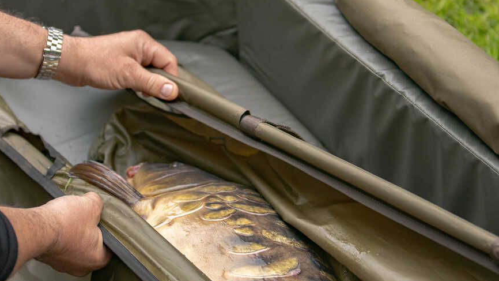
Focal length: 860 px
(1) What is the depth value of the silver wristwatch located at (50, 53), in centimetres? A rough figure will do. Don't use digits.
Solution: One hundred nine centimetres.
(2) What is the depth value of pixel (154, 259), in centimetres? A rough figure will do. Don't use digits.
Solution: Eighty-seven centimetres.
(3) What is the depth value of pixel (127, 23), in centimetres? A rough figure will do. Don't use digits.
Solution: One hundred thirty-three centimetres.
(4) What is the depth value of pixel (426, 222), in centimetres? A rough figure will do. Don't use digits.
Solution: Eighty-four centimetres.
